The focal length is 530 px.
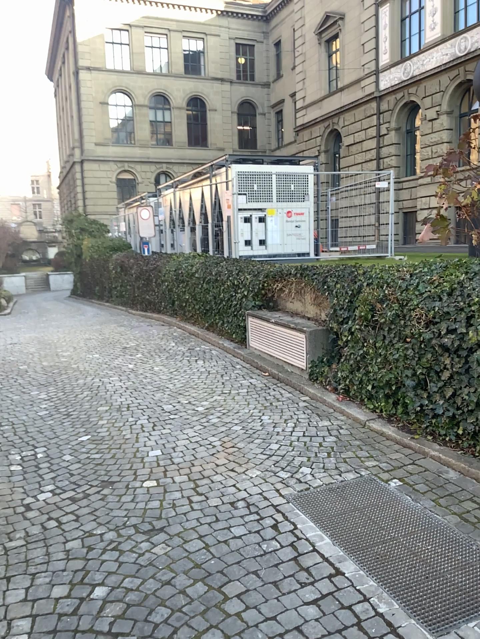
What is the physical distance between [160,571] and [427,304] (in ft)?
8.75

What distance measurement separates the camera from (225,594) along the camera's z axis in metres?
2.45

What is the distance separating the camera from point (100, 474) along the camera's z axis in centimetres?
377

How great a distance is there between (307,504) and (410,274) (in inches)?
83.7

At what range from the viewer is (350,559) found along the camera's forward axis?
2.65 meters

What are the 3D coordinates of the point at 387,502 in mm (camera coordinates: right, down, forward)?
(887, 1132, 3182)

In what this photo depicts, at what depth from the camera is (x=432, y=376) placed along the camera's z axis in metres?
3.97

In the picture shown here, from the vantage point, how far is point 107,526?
3066mm

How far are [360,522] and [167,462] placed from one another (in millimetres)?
1532

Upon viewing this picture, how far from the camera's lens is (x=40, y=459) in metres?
4.04

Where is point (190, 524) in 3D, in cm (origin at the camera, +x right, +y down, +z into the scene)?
(-28, 122, 305)

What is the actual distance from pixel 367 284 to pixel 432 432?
1.45 meters

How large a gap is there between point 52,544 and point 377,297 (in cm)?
308

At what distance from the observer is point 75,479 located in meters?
3.69

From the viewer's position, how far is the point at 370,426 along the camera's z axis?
4398mm

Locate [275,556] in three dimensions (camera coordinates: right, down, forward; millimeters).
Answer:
(184, 1246, 2715)

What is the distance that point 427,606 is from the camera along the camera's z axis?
7.55 feet
